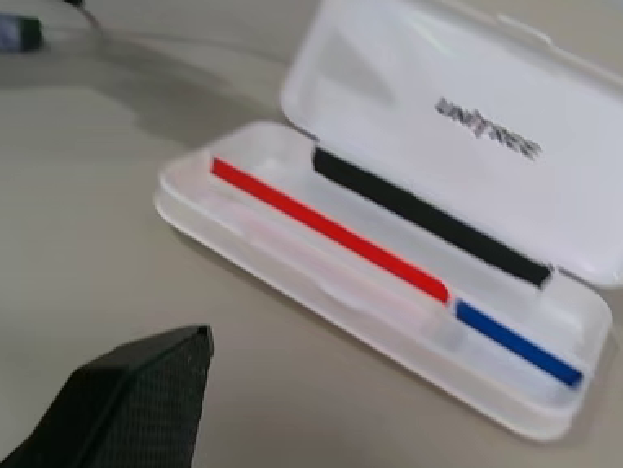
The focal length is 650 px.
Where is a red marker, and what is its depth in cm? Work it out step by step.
Position in the image: (256, 189)
Endpoints: (212, 163), (449, 295)
Size in the image = sqrt((449 - 212)**2 + (295 - 163)**2) = 271 px
Physical size ~ 12.3 cm
Distance from the camera = focal length * physical size / size in the image = 650 * 12.3 / 271 = 29.5 cm
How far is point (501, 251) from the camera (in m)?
0.28
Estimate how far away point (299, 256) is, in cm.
26.4
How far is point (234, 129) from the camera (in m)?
0.34
